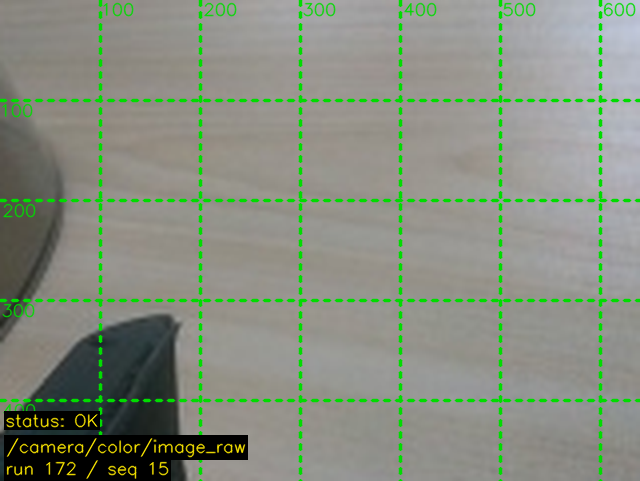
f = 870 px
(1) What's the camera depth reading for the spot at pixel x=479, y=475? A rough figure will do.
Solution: 0.14 m.
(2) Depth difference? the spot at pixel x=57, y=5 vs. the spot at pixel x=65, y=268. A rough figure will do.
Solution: 0.10 m.
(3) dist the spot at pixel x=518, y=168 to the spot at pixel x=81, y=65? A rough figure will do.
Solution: 0.15 m.
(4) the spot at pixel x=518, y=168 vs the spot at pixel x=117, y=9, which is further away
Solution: The spot at pixel x=117, y=9.
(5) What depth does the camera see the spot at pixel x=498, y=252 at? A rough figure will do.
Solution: 0.17 m.
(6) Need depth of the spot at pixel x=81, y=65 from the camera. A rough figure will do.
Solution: 0.27 m.
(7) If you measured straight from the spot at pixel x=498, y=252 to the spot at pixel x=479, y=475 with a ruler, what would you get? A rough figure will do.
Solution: 0.05 m.
